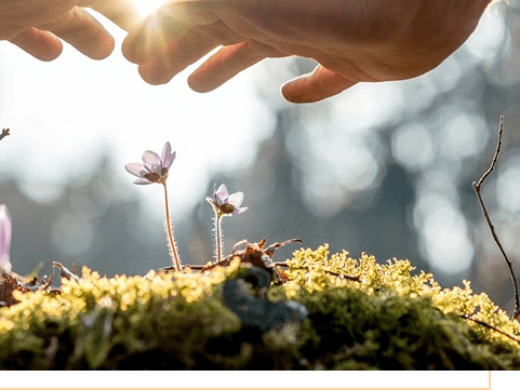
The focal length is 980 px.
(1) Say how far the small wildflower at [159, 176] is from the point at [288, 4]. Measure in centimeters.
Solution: 10.1 cm
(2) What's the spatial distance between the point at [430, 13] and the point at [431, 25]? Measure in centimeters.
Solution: 0.9 cm
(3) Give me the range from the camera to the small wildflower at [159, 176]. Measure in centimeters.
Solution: 46.4 cm
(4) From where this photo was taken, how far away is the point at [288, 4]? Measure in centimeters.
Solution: 45.3 cm
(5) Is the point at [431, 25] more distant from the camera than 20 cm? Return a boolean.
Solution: True
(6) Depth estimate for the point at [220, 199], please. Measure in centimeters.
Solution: 46.4 cm
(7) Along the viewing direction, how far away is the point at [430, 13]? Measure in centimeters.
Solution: 45.2 cm
